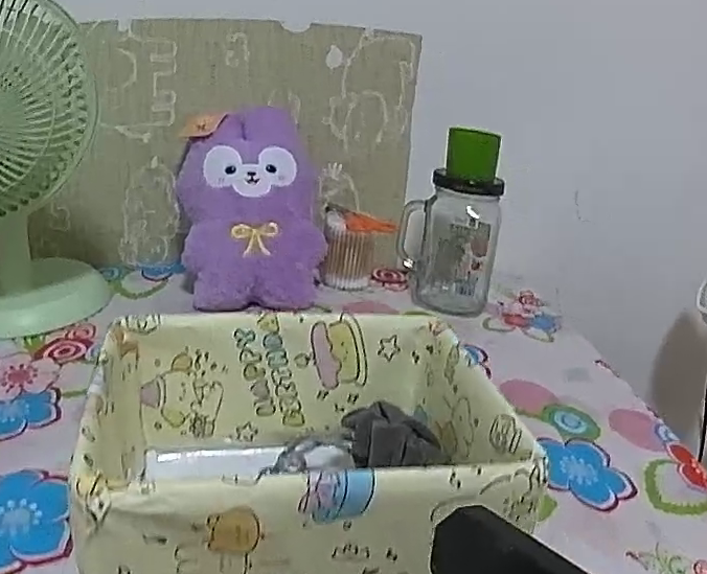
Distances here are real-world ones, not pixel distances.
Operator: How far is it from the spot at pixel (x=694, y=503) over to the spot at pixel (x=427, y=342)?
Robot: Approx. 23.2 cm.
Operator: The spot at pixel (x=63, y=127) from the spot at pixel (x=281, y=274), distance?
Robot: Approx. 24.6 cm.
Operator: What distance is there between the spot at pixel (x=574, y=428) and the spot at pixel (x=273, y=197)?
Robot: Approx. 34.4 cm.
